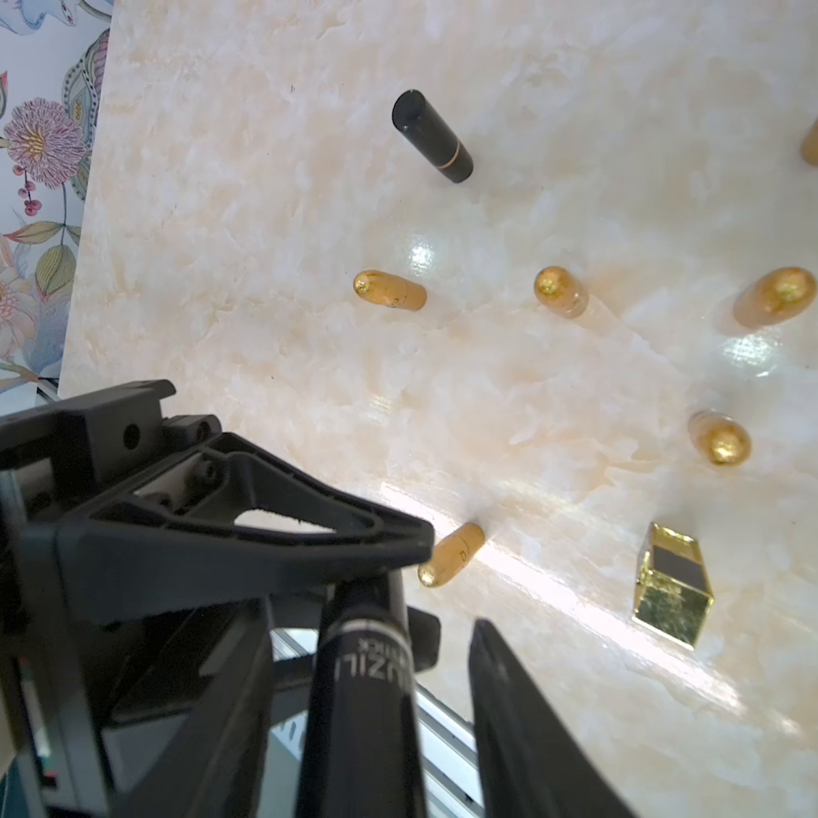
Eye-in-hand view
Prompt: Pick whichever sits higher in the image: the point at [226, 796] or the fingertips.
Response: the fingertips

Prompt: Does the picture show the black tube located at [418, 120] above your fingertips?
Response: yes

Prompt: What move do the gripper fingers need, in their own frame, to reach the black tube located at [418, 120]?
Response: right: 2.3 cm, then up: 9.9 cm, then forward: 20.4 cm

